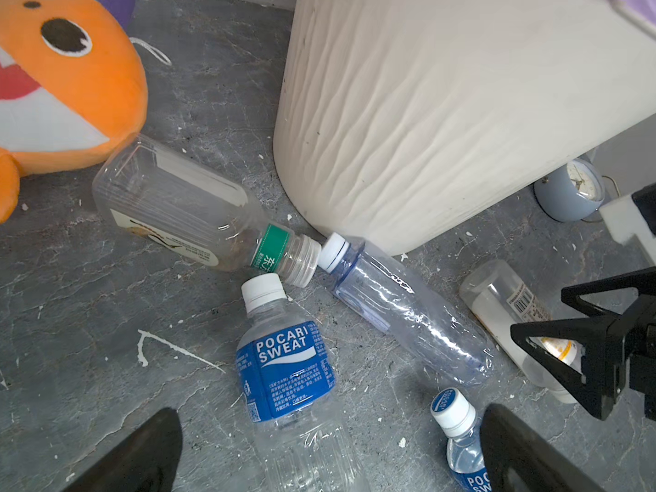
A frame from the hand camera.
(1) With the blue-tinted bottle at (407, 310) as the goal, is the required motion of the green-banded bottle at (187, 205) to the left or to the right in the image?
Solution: right
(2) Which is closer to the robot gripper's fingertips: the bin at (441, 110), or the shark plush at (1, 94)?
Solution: bin
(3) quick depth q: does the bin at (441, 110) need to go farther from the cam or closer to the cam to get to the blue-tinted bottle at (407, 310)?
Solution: farther
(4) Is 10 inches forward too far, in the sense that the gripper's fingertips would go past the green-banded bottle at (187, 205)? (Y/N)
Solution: Y
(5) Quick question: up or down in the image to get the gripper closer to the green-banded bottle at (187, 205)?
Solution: up
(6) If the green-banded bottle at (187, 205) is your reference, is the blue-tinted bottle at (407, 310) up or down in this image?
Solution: down
